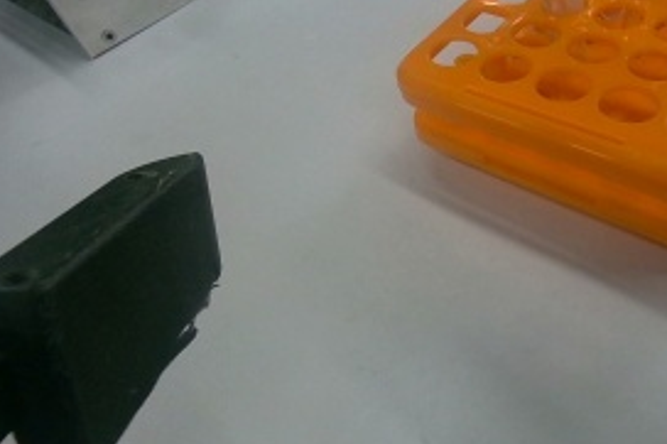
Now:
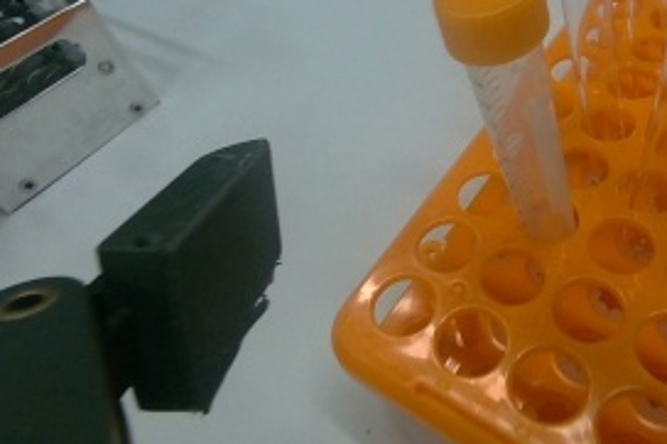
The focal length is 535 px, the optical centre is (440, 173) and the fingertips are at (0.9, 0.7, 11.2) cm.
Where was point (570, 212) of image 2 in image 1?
out of view
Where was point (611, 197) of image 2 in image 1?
out of view
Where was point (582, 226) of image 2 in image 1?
[589, 6]
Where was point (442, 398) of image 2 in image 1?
[485, 94]
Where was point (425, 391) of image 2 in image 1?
[471, 92]
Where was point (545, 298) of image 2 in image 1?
[563, 42]
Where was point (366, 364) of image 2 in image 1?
[426, 82]
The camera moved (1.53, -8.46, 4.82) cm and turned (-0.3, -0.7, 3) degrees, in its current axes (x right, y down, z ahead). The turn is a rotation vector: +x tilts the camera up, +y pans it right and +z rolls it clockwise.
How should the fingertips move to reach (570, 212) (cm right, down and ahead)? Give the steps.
Match in image 1: out of view, so can't triangulate
Estimated depth ≈ 15.1 cm
Right of the camera = (x - centre x) * depth / focal length = (570 - 440) * 15.1 / 535 = 3.7 cm
Down from the camera = (y - centre y) * depth / focal length = (212 - 173) * 15.1 / 535 = 1.1 cm
From the fingertips = (right, down, depth) - fingertips = (3.7, 1.1, 15.1) - (0.9, 0.7, 11.2) = (2.8, 0.4, 3.9) cm
Between the fingers? no
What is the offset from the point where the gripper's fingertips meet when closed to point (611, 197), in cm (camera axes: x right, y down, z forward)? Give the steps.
Match in image 1: out of view, so can't triangulate
Estimated depth ≈ 16.3 cm
Right of the camera = (x - centre x) * depth / focal length = (611 - 440) * 16.3 / 535 = 5.2 cm
Down from the camera = (y - centre y) * depth / focal length = (197 - 173) * 16.3 / 535 = 0.7 cm
From the fingertips = (right, down, depth) - fingertips = (5.2, 0.7, 16.3) - (0.9, 0.7, 11.2) = (4.3, 0.0, 5.1) cm
Between the fingers? no
